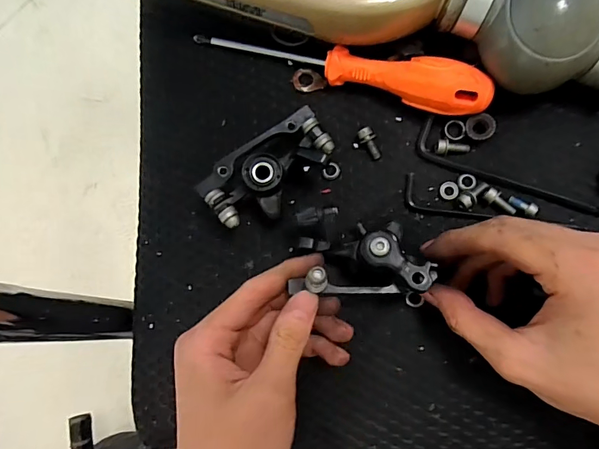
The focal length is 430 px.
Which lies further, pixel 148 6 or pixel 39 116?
pixel 39 116

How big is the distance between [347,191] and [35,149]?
79.0 cm

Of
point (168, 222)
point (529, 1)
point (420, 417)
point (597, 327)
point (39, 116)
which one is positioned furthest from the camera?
point (39, 116)

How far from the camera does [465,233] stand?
0.215 metres

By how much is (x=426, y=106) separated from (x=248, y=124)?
0.119m

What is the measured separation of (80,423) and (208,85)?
56.9 centimetres

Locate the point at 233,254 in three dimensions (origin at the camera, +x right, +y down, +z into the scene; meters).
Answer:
(-0.044, 0.020, 0.286)

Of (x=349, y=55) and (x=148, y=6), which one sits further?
(x=148, y=6)

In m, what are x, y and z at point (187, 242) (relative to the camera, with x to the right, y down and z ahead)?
(-0.075, 0.012, 0.291)

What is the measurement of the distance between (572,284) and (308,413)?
6.69 inches

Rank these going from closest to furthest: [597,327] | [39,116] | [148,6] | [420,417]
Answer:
[597,327] → [420,417] → [148,6] → [39,116]

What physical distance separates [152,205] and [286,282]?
0.122 metres

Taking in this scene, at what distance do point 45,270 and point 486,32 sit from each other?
0.879 meters

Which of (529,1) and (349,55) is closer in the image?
(529,1)

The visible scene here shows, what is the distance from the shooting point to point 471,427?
252 mm

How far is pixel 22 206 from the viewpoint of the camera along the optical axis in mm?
858

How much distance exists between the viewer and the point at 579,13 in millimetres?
226

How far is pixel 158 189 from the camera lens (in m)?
0.301

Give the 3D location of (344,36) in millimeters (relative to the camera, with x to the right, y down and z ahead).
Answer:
(28, -117, 265)

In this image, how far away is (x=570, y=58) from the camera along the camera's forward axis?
22.8 centimetres

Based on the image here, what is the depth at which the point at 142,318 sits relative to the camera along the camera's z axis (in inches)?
11.78

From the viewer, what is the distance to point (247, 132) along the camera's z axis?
295 mm

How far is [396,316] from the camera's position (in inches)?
10.44
